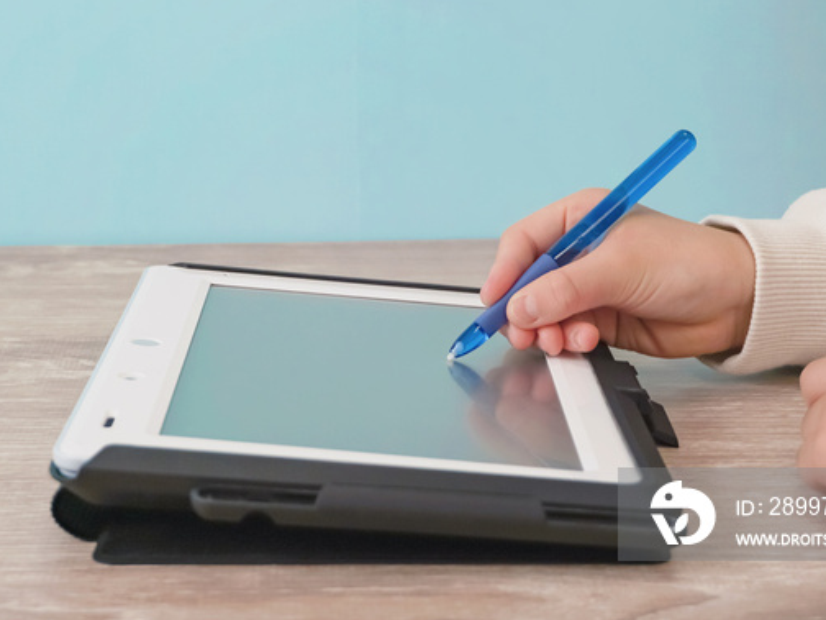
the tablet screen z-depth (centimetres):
66.6
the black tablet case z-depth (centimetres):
59.3
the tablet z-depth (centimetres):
62.8
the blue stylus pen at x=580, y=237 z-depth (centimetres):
75.9
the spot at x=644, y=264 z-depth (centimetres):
75.0
